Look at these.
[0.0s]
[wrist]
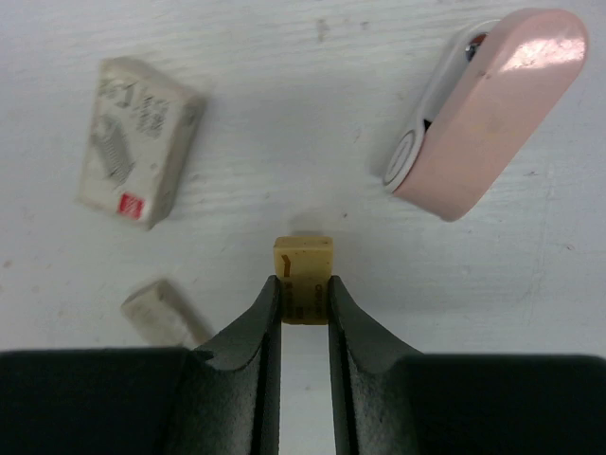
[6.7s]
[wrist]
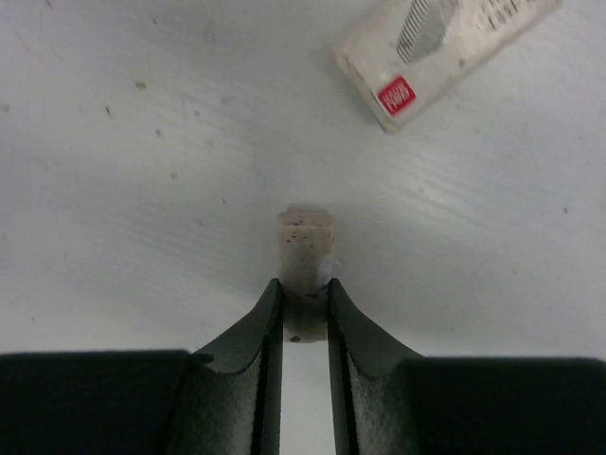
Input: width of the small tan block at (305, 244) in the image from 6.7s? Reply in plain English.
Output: It's about 1.9 cm across.
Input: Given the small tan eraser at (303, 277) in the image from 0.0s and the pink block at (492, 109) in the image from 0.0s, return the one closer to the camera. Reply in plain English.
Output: The pink block is closer to the camera.
